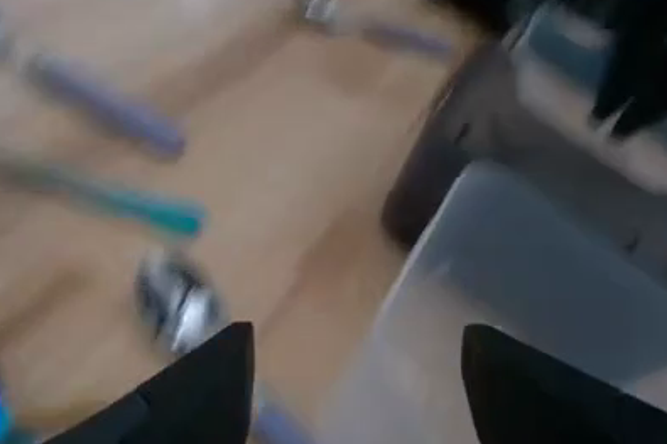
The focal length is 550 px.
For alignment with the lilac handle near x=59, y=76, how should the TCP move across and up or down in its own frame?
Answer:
left by 151 mm, up by 46 mm
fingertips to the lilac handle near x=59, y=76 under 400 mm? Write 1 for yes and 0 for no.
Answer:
1
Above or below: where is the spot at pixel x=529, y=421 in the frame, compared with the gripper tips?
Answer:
below
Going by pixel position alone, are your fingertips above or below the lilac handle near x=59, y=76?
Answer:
below
